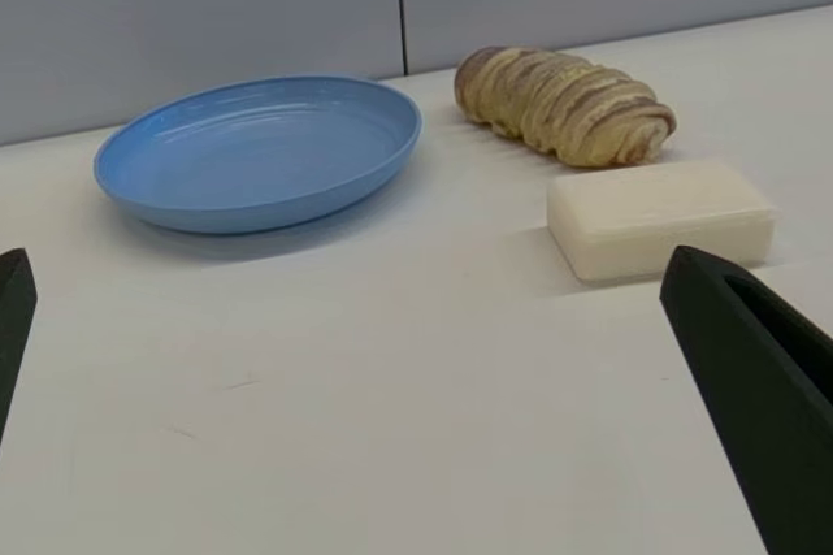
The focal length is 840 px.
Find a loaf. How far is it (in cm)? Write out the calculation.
Pixel: (552, 100)
Opposite edges: (547, 152), (580, 57)
Span in pixels = sqrt((580 - 547)^2 + (152 - 57)^2) = 101 px
True span: about 5.9 cm
Distance from the camera = focal length * true span / span in pixels = 840 * 5.9 / 101 = 49.1 cm
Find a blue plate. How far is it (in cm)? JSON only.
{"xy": [264, 152], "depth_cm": 54.8}
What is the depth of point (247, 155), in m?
0.549
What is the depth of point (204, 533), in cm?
29.1
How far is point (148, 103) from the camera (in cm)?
64.4
